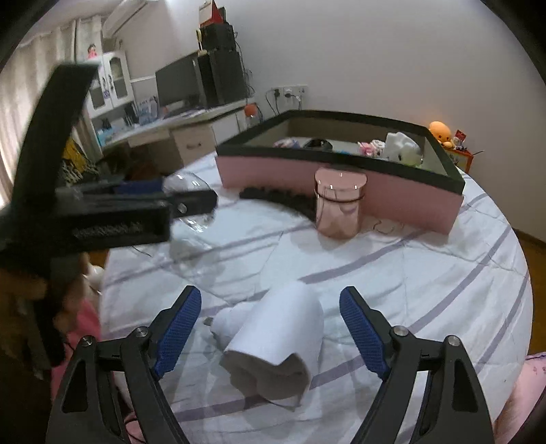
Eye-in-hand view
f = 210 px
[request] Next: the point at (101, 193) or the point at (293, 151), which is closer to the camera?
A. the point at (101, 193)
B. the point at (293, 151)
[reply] A. the point at (101, 193)
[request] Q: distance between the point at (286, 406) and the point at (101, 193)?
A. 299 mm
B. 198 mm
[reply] B. 198 mm
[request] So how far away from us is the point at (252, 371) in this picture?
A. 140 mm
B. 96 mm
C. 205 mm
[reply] B. 96 mm
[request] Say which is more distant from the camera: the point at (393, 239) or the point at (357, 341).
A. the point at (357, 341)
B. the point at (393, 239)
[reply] B. the point at (393, 239)
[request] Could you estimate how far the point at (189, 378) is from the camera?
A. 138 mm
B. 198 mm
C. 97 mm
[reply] C. 97 mm
